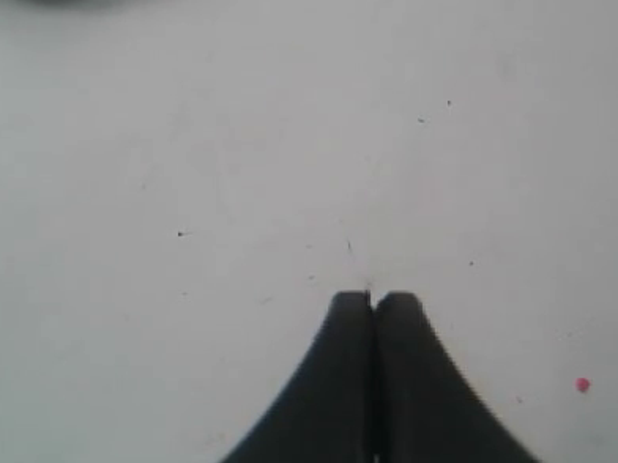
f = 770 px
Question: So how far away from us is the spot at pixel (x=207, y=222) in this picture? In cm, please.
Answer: 29.4

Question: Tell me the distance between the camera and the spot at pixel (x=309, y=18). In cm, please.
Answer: 36.5

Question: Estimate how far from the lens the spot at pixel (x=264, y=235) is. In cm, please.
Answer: 28.6

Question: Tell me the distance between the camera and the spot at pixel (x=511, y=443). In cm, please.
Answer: 7.9

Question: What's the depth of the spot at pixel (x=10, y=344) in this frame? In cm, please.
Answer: 27.4

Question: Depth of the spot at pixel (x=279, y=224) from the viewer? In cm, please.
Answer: 28.8

